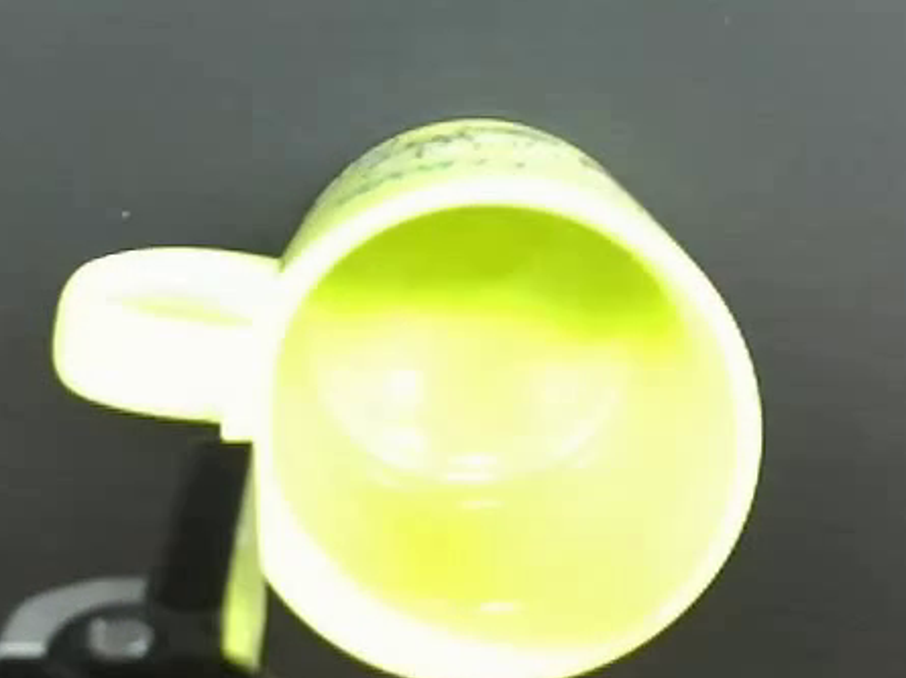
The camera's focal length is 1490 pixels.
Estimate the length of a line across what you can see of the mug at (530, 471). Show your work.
Actual span ≈ 8.5 cm
Endpoints: (295, 238), (676, 616)
Span in the image = sqrt((676 - 295)^2 + (616 - 238)^2) = 537 px
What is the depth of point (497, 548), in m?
0.280
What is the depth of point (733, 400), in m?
0.229
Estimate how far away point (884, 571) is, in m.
0.343
